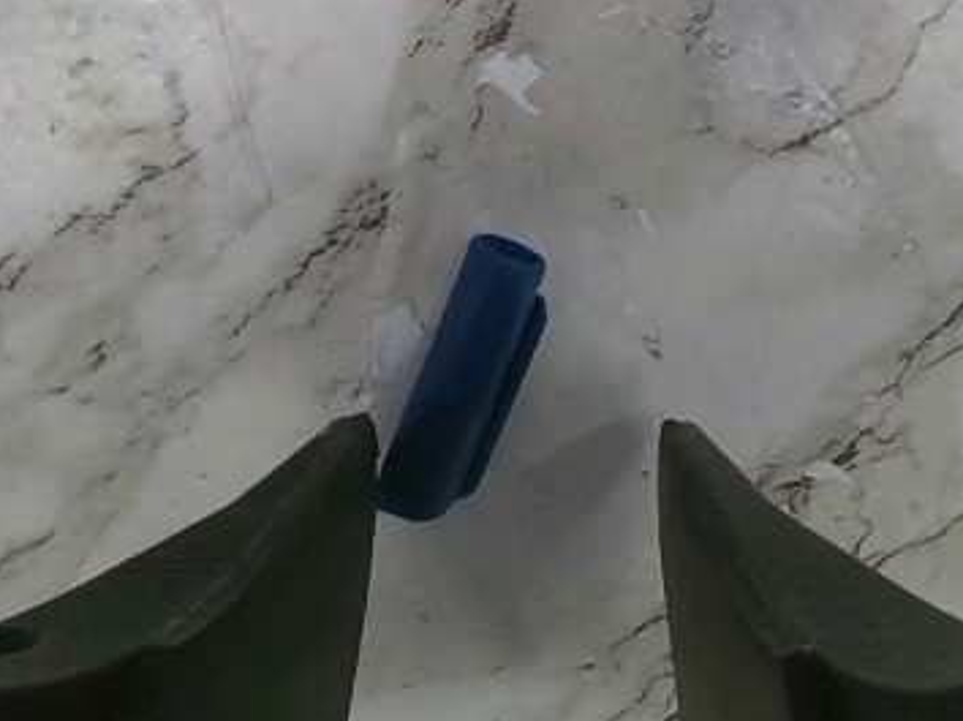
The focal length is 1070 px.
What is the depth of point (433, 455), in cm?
15.1
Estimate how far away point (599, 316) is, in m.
0.154
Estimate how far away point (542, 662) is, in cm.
17.4
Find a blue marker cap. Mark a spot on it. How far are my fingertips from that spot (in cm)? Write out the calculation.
Where the fingertips would meet: at (515, 444), depth: about 14.9 cm
Blue marker cap: at (496, 316), depth: about 14.6 cm
Forward = object depth - fingertip depth = 14.6 - 14.9 = -0.3 cm
Right of the fingertips: about -0.3 cm
Down from the fingertips: about -1.8 cm
Straight-line distance = sqrt(forward^2 + right^2 + down^2) = sqrt((-0.3)^2 + (-0.3)^2 + (-1.8)^2) = 1.8 cm
